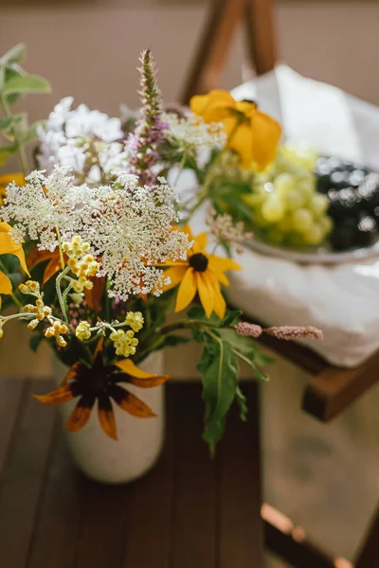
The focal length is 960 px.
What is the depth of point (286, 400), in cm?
154.5
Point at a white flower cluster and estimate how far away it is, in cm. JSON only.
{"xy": [135, 235], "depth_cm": 64.0}
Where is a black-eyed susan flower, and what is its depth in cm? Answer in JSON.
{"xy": [102, 392], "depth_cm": 80.3}
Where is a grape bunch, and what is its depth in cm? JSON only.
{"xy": [290, 202], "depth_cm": 118.4}
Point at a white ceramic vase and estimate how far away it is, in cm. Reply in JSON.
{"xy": [129, 434], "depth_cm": 91.0}
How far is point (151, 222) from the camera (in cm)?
64.2
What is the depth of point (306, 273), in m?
1.181
